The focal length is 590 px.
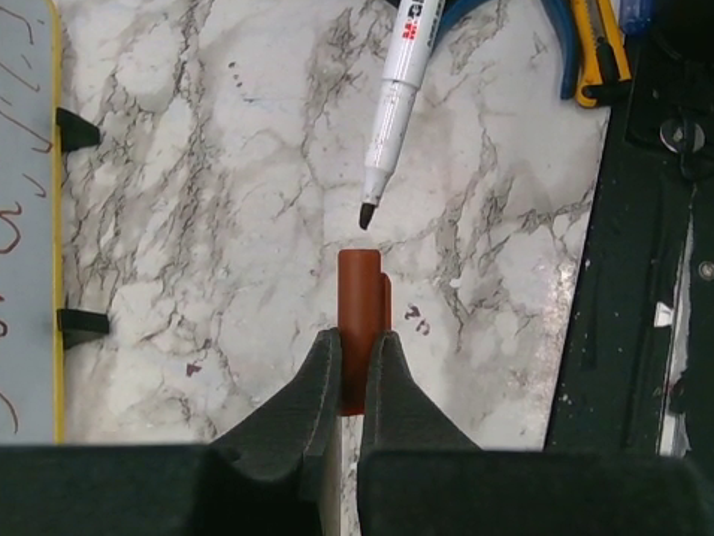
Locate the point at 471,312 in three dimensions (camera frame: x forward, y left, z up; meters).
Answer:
(0.356, -0.070, -0.027)

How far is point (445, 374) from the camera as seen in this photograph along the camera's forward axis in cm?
34.3

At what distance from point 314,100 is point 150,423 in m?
0.240

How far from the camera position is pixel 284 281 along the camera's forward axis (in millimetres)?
370

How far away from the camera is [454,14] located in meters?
0.426

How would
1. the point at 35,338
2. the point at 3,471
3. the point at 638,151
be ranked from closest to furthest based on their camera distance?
1. the point at 3,471
2. the point at 35,338
3. the point at 638,151

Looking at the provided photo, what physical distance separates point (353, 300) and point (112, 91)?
1.180ft

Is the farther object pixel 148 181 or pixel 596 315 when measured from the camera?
pixel 148 181

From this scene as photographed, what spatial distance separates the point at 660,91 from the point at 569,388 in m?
0.223

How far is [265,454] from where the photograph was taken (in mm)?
75

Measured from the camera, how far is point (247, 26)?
44.7cm

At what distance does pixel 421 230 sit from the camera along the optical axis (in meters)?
0.378

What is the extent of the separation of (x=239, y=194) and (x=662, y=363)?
286mm

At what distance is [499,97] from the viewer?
412mm

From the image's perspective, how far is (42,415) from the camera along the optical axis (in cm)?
31.7

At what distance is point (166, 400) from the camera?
34.7cm

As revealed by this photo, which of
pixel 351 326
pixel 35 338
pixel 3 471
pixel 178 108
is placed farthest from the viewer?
pixel 178 108

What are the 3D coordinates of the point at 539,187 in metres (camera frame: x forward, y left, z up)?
(0.385, -0.122, 0.054)

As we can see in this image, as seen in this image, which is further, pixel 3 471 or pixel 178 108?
pixel 178 108

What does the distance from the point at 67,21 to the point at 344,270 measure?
422mm

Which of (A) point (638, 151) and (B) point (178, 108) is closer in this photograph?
(A) point (638, 151)

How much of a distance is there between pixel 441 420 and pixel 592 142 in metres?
0.357

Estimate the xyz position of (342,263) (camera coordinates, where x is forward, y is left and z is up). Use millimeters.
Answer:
(150, 3, 1)
